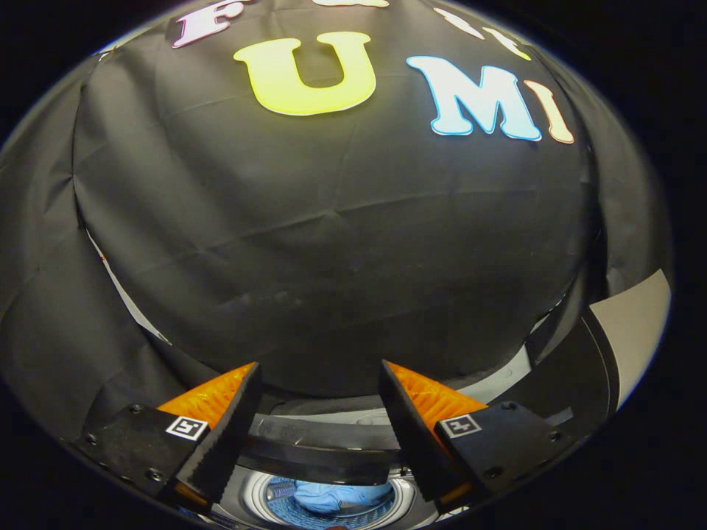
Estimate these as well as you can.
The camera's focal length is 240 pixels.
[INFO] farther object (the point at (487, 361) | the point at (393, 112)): The point at (487, 361)
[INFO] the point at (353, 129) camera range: 17.3in
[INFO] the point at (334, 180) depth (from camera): 19.1in
